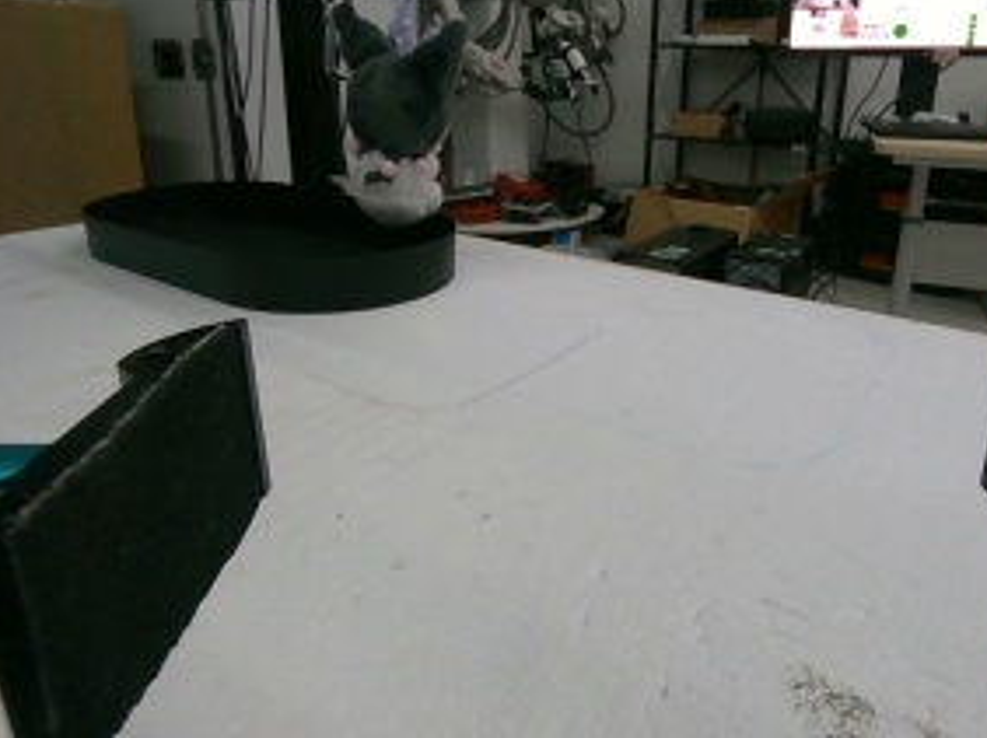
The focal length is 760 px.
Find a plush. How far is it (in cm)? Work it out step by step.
Position in the image: (400, 85)
Opposite edges: (371, 217), (396, 51)
Size in pixels = √((396 − 371)² + (217 − 51)²) = 168 px
Actual size ≈ 10.5 cm
Depth = focal length × actual size ÷ size in pixels = 760 × 10.5 ÷ 168 = 47.5 cm
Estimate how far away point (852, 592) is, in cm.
20.2
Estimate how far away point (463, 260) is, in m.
0.523
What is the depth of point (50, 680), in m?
0.052
